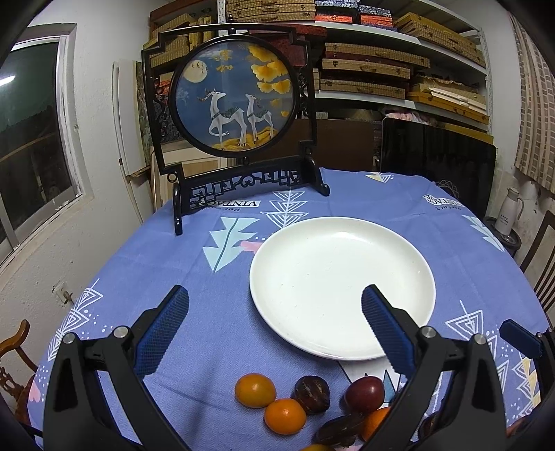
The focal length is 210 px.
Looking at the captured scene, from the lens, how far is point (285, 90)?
0.437 m

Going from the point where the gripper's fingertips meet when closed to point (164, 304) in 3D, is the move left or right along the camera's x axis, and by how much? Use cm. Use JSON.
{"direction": "left", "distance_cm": 5.2}

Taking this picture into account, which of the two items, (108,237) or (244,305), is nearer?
(244,305)

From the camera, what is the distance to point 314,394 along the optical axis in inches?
5.38

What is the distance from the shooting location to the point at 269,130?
476 millimetres

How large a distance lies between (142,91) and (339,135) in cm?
136.6

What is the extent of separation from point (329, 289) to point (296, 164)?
37.9 cm

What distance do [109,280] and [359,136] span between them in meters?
1.280

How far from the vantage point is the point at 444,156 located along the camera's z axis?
93.1 cm

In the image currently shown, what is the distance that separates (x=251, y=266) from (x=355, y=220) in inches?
7.91

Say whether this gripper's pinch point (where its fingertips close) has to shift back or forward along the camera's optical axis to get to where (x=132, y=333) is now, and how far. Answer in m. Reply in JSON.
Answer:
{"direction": "back", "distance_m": 0.067}

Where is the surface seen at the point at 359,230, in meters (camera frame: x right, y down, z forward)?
(0.149, 0.005, 0.352)

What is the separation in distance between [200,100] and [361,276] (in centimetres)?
46.0

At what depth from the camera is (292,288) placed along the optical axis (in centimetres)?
27.9

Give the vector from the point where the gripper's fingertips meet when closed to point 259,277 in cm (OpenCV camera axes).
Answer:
(-1.9, 2.9, 14.2)

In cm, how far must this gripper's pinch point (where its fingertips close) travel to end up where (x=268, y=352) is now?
12.8

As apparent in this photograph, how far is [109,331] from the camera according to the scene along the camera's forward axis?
0.208 meters

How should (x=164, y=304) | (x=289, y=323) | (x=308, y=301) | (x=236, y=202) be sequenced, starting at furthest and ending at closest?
(x=236, y=202), (x=308, y=301), (x=289, y=323), (x=164, y=304)

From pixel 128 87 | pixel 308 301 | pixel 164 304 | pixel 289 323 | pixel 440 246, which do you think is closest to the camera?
pixel 164 304

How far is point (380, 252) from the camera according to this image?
1.052 ft

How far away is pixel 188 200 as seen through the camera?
0.478m

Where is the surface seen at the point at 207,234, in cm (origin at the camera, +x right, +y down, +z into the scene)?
(-13.5, 1.3, 41.4)

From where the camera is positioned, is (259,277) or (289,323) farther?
(259,277)

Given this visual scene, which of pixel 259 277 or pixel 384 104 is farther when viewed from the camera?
pixel 384 104

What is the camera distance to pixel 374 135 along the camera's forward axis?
106.1cm

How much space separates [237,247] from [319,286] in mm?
164

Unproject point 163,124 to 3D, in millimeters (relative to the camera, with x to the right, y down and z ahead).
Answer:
(-244, -226, 381)
